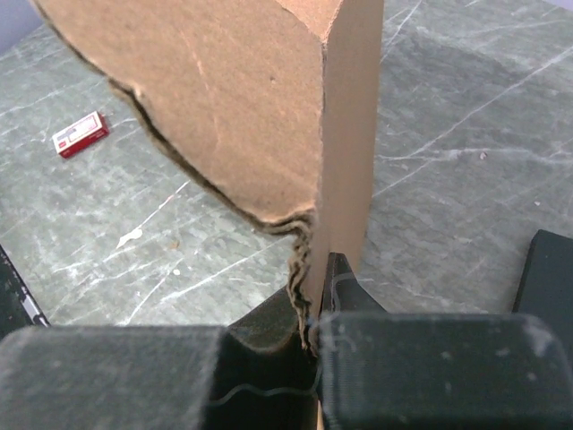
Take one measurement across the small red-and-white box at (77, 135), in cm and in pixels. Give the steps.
Physical size ≈ 7.5 cm
Opposite edges: (55, 149), (104, 121)
Size in the image = √((104 − 55)² + (149 − 121)²) = 56 px
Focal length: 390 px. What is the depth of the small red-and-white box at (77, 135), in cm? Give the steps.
Distance from the camera = focal length × physical size ÷ size in the image = 390 × 7.5 ÷ 56 = 52.2 cm
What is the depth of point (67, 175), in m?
0.516
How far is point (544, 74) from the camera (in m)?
0.462
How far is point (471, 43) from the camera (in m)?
0.502
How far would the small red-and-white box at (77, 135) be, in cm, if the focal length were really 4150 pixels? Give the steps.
Distance from the camera = focal length × physical size ÷ size in the image = 4150 × 7.5 ÷ 56 = 555.8 cm
